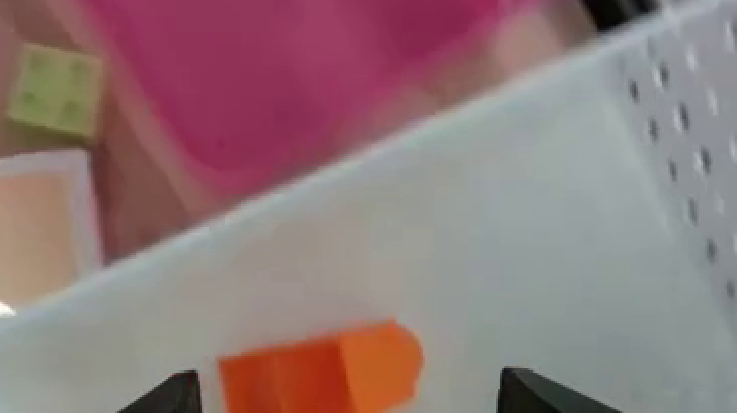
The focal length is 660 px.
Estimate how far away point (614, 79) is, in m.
0.303
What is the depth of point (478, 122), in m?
0.300
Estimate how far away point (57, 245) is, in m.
0.253
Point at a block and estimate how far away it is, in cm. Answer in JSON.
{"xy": [55, 98], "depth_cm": 25.7}
